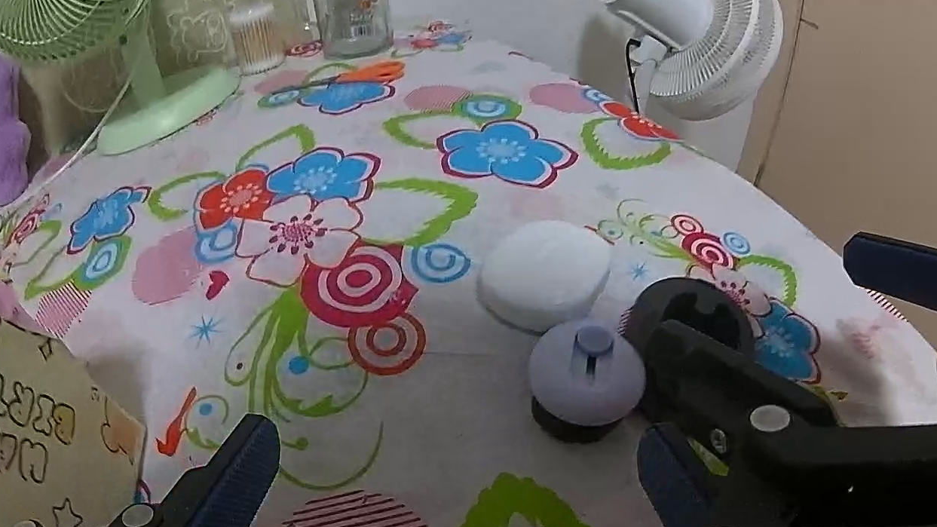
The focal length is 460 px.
[request] Of the flowered tablecloth at pixel [375, 517] and the cotton swab tub at pixel [257, 35], which sits deeper in the scene?
[reply] the cotton swab tub
[request] How wide must the gripper open to fit around the white oval case at pixel [543, 272]? No need to be exact. Say it as you would aloud.
[reply] five centimetres
[request] Give the depth of the knob at pixel [586, 375] relative to the camera. No need to be exact. Say it as you would aloud.
[reply] fourteen centimetres
